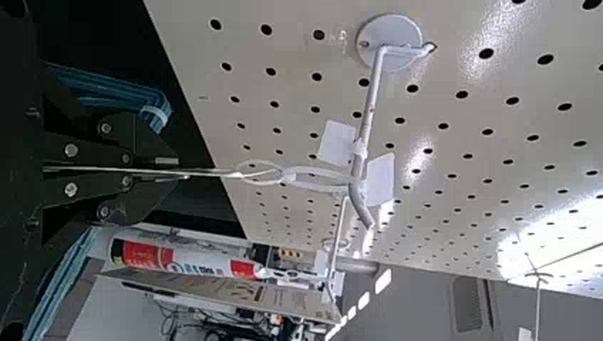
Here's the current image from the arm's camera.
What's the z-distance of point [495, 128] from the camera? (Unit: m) 0.200
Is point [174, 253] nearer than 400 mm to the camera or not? Yes
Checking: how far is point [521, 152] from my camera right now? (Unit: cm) 21.5
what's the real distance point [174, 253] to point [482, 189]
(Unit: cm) 26.8
